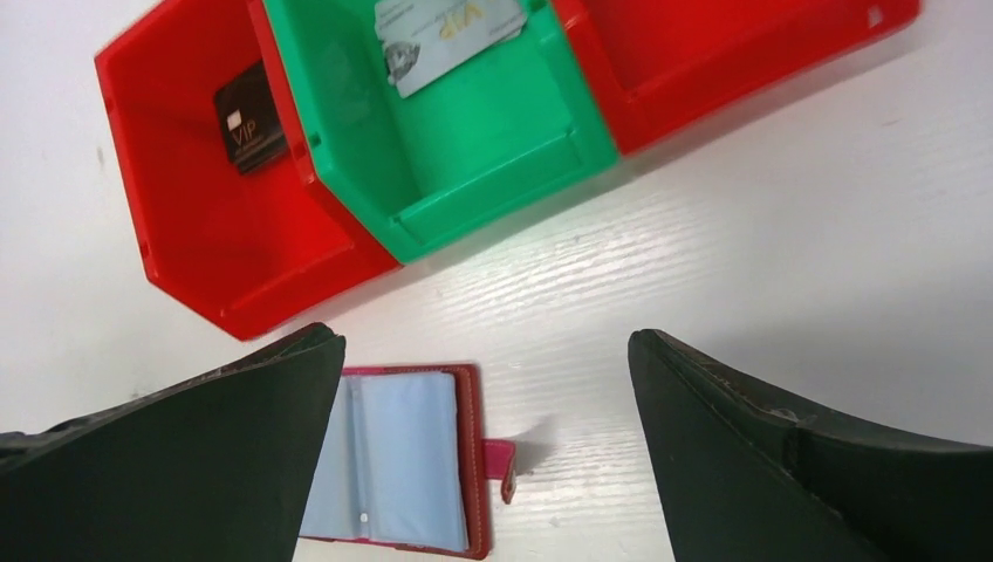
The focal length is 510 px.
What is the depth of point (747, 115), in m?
0.234
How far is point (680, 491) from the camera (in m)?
0.111
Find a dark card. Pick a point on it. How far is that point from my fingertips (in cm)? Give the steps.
Where the fingertips would meet: at (484, 341), depth: about 14.9 cm
Dark card: at (242, 100), depth: about 32.3 cm
Forward = object depth - fingertip depth = 32.3 - 14.9 = 17.4 cm
Right of the fingertips: about -15.8 cm
Down from the fingertips: about -13.3 cm
Straight-line distance = sqrt(forward^2 + right^2 + down^2) = sqrt(17.4^2 + (-15.8)^2 + (-13.3)^2) = 27.0 cm
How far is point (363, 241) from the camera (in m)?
0.252
